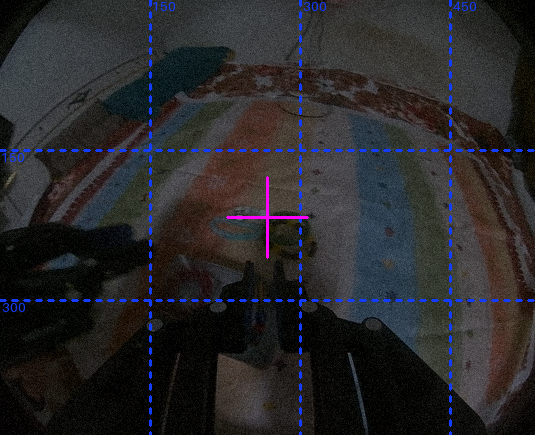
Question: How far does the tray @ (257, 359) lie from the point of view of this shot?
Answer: ~0.156 metres

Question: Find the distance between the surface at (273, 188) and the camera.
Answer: ~0.375 metres

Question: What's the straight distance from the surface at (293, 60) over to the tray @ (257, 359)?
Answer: ~1.094 metres

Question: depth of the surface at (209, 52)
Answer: ~0.746 metres

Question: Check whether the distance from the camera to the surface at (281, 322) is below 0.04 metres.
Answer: Nope

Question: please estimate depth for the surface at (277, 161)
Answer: ~0.421 metres

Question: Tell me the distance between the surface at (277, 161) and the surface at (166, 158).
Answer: ~0.270 metres

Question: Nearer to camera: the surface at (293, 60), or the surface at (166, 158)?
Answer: The surface at (166, 158)

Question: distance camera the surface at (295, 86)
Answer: ~0.682 metres

